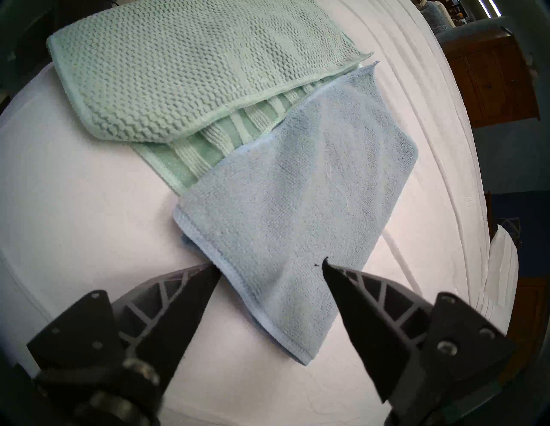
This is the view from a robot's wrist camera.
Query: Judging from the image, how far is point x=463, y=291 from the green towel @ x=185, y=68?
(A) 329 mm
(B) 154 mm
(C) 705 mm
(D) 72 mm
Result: (C)
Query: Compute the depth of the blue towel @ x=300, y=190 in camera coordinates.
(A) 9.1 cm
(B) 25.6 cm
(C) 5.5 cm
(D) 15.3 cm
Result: (D)
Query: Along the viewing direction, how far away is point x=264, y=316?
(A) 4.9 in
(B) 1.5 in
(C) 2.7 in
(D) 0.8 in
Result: (A)
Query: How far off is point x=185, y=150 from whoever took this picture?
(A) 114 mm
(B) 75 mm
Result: (A)
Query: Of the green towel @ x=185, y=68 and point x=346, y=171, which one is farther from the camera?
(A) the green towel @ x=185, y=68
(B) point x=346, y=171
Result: (B)
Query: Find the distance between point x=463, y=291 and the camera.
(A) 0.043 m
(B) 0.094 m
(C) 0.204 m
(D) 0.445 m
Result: (D)
